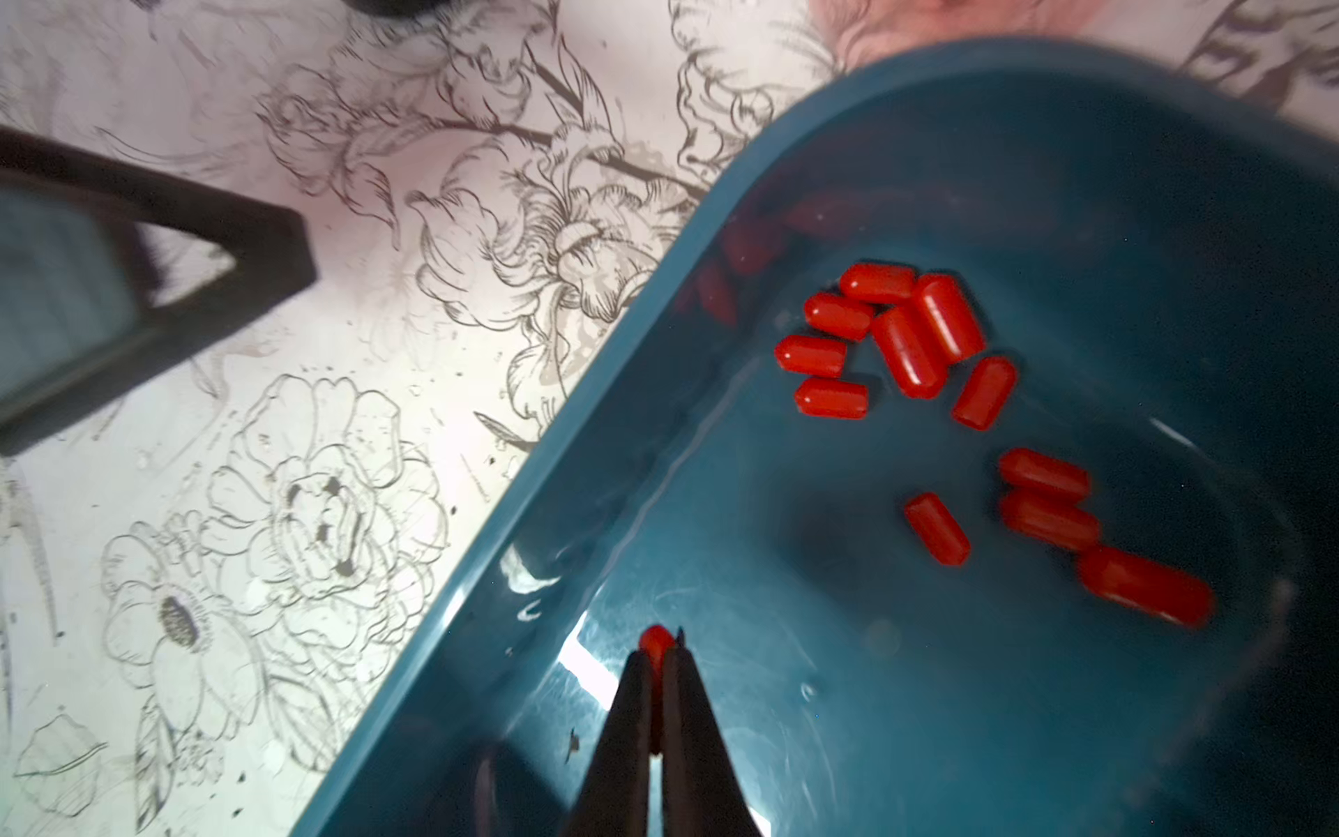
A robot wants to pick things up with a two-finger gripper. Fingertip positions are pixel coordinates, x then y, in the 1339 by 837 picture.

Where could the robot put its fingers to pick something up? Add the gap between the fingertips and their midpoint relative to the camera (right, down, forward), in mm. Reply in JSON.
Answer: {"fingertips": [[871, 452], [1001, 610]], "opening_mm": 49, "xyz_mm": [75, 30, 127]}

